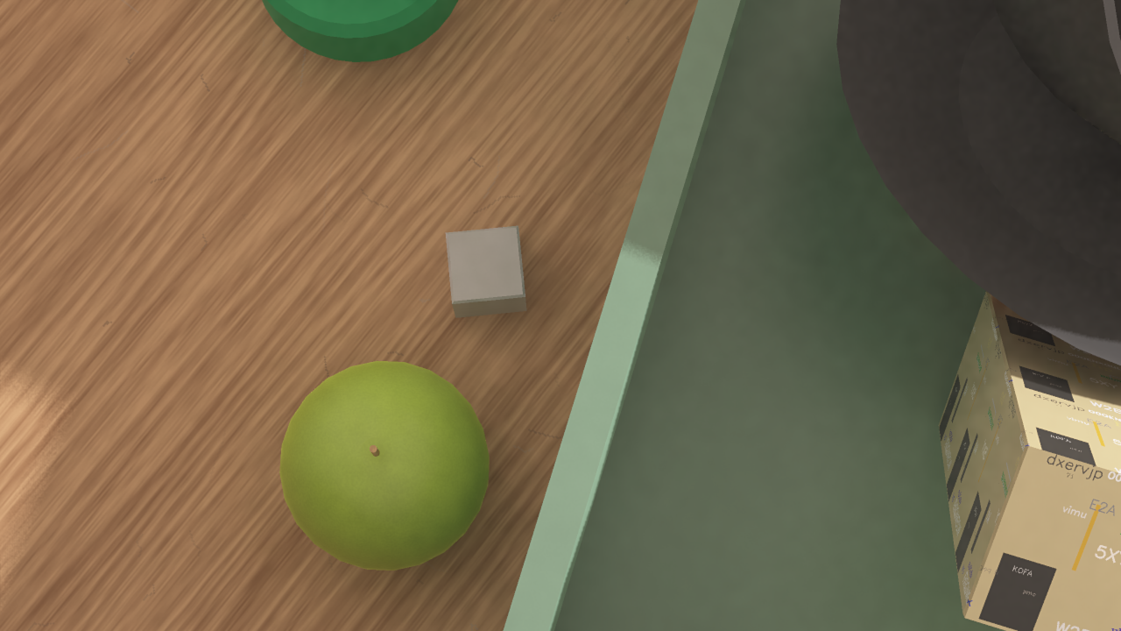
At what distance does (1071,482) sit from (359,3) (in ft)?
1.050

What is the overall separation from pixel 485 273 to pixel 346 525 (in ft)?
0.358

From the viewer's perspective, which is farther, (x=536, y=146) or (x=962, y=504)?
(x=536, y=146)

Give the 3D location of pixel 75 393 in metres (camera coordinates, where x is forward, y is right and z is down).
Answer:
(0.709, -0.181, 0.029)

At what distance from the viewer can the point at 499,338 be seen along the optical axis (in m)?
0.713

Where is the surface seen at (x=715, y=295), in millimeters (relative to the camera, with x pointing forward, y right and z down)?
(713, 58, -7)

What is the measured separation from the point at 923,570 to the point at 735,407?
9.0 cm

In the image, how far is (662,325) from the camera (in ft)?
2.333

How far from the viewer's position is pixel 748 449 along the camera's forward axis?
702 mm

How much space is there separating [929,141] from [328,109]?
0.776ft

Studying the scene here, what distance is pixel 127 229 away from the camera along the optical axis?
2.368ft

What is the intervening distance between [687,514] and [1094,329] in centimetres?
17.5

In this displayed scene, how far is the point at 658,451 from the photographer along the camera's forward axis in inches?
27.62

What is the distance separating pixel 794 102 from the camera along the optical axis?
72.8cm

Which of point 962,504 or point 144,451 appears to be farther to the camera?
point 144,451

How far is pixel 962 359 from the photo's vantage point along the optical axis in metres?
0.693

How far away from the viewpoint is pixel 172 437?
706 mm

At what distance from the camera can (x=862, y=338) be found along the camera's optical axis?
710 millimetres

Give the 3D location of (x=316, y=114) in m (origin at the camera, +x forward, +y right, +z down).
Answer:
(0.731, -0.094, -0.077)

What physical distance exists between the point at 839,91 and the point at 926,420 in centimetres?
13.0
